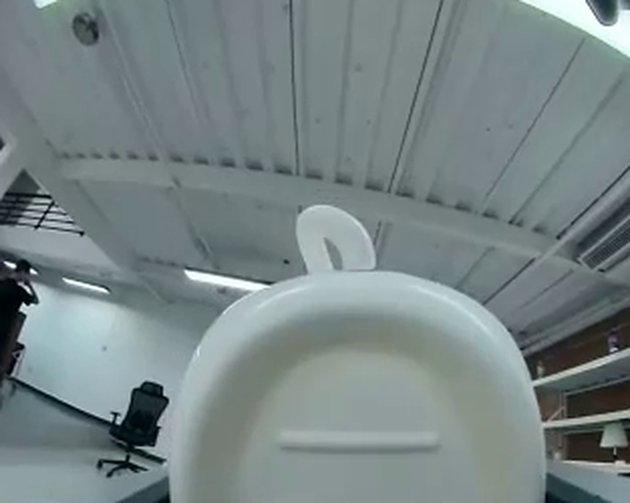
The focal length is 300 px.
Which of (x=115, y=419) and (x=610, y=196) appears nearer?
(x=610, y=196)

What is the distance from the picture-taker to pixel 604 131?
131.8 cm

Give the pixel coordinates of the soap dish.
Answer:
[359, 493]

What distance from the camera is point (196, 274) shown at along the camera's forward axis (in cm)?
329.1

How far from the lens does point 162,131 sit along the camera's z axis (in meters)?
2.233

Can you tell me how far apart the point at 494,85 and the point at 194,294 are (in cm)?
446.2

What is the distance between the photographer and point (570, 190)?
1716 mm

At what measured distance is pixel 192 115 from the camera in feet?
6.786

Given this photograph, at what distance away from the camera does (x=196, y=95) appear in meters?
1.926

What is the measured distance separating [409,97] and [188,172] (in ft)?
5.722

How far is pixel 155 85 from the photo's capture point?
74.51 inches

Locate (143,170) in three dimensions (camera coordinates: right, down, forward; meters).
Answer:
(-1.446, -0.729, 2.484)

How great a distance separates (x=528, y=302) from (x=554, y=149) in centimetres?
212.3

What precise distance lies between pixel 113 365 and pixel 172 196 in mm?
3127

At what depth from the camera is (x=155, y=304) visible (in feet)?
15.197

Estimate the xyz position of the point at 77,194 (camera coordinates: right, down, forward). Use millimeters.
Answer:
(-2543, -711, 2938)

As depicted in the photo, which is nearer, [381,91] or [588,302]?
[381,91]

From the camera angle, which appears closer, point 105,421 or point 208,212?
point 208,212
